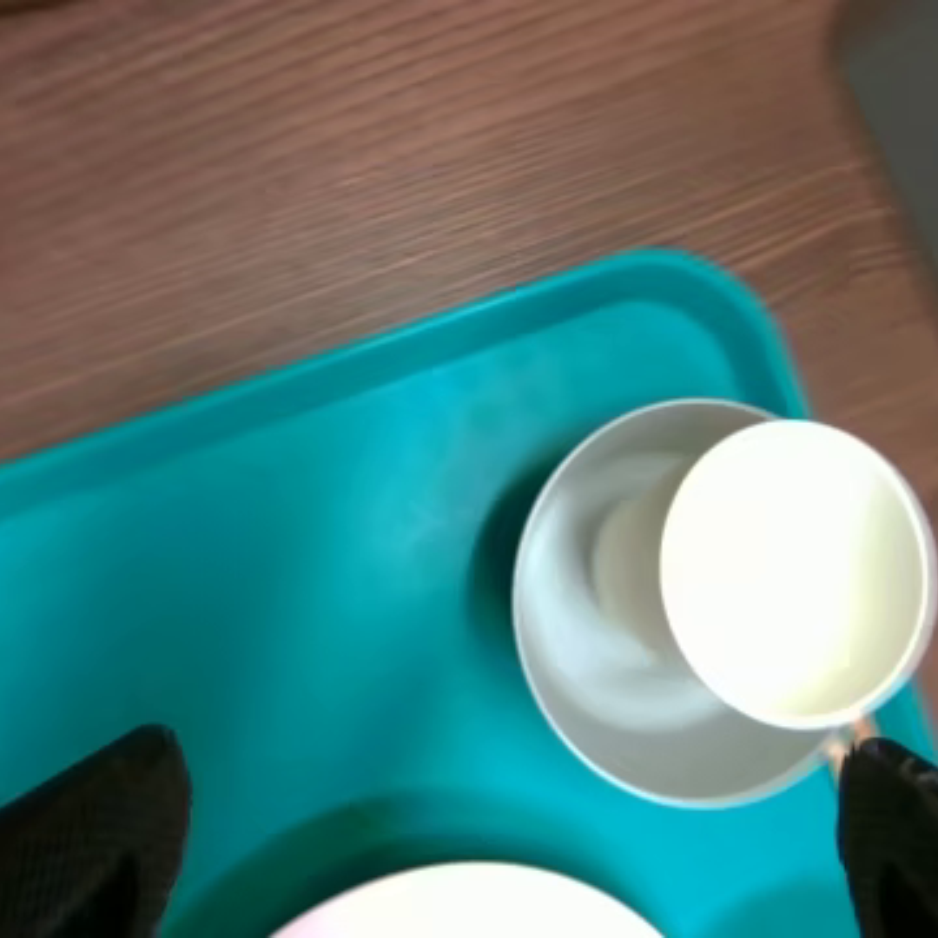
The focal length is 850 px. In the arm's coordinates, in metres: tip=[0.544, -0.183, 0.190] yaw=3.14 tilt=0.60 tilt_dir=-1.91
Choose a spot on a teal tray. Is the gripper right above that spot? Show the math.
Teal tray: at (217, 574)
Where the gripper would land: (386, 631)
Error right in the picture ≈ -0.054 m
Error up in the picture ≈ 0.019 m
Picture right, in the arm's axes = (cos(yaw), sin(yaw)) = (cos(3.14), sin(3.14)) = (-1.000, 0.002)
Picture up, in the arm's axes = (-sin(yaw), cos(yaw)) = (-0.002, -1.000)
Move = error right × picture right + error up × picture up = -0.054 × (-1.000, 0.002) + 0.019 × (-0.002, -1.000) = (0.054, -0.019) m
New position = tip + move = (0.544, -0.183) + (0.054, -0.019) = (0.598, -0.202) m
Distance to move = √(0.054² + (-0.019)²) = 0.057 m
Lined up (within 0.02 m)? 0.057 ≥ 0.02, so no
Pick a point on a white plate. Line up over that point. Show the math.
White plate: at (491, 900)
Where the gripper would land: (386, 631)
Error right in the picture ≈ 0.032 m
Error up in the picture ≈ -0.080 m
Picture right, in the arm's axes = (cos(yaw), sin(yaw)) = (cos(3.14), sin(3.14)) = (-1.000, 0.002)
Picture up, in the arm's axes = (-sin(yaw), cos(yaw)) = (-0.002, -1.000)
Move = error right × picture right + error up × picture up = 0.032 × (-1.000, 0.002) + (-0.080) × (-0.002, -1.000) = (-0.032, 0.080) m
New position = tip + move = (0.544, -0.183) + (-0.032, 0.080) = (0.512, -0.103) m
Distance to move = √((-0.032)² + 0.080²) = 0.086 m
Lined up before moving (within 0.02 m)? 0.086 ≥ 0.02, so no
